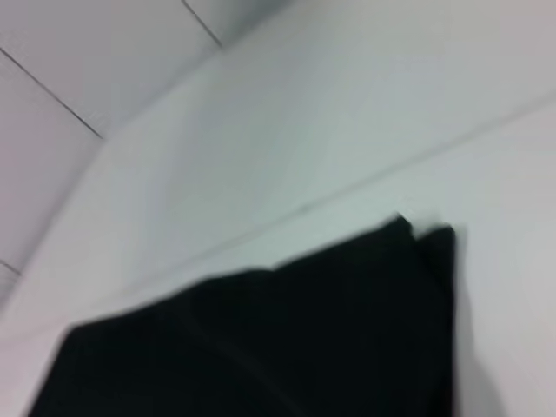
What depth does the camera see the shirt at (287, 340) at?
366 millimetres.
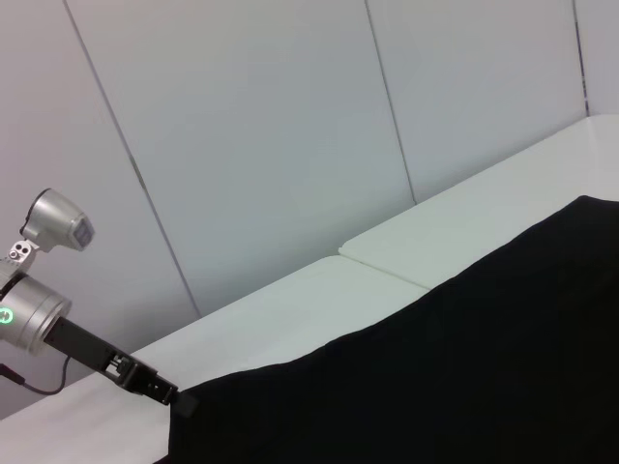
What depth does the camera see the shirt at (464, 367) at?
506 millimetres.
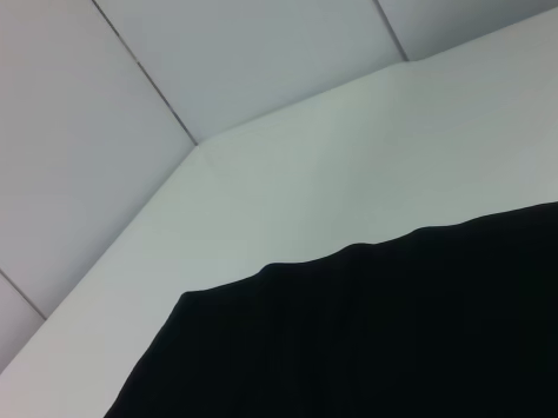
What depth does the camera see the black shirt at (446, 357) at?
447 millimetres.
